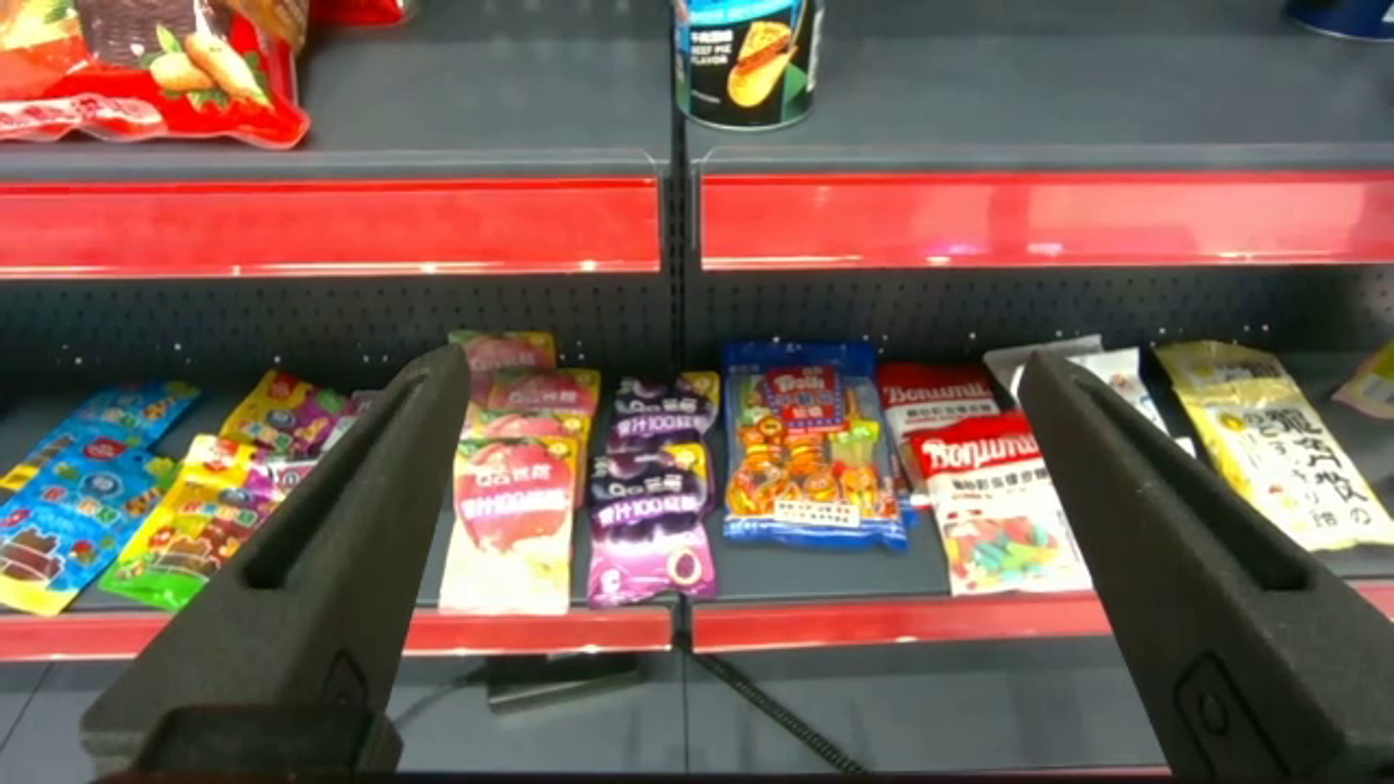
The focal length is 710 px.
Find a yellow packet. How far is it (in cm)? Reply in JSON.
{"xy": [1279, 458], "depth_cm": 69.6}
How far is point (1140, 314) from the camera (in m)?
0.784
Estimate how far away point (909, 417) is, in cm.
71.7
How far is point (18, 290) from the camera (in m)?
0.738
